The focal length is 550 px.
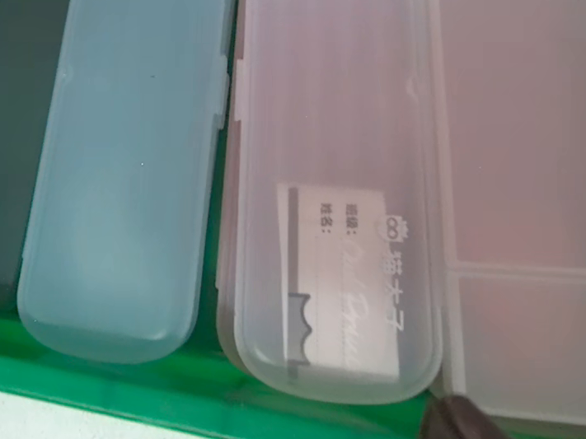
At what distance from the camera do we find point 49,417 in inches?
10.10

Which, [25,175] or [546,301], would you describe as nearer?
[546,301]

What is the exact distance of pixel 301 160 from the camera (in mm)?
229

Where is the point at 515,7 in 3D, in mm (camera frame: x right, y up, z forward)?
(87, 80, 228)

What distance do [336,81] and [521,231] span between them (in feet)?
0.278

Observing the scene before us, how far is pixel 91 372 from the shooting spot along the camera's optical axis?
0.205 meters

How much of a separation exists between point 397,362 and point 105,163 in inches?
5.32

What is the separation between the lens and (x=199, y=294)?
0.751 ft

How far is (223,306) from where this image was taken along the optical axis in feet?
0.748

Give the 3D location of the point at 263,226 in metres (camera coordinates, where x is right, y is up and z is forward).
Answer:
(-0.013, -0.001, 0.225)

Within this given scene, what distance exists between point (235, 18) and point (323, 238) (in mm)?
102

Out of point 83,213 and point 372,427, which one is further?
point 83,213

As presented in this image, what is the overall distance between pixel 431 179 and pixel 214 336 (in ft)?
0.338

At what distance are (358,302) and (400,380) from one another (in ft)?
0.088

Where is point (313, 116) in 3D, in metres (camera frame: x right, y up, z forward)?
(0.007, 0.040, 0.231)

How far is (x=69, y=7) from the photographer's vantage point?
24.2 centimetres

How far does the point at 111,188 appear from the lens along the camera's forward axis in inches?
9.05

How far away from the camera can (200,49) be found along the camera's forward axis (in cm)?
23.9

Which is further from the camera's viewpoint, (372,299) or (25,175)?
(25,175)

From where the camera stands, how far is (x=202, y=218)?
228 mm

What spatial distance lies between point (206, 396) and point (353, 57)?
0.449ft
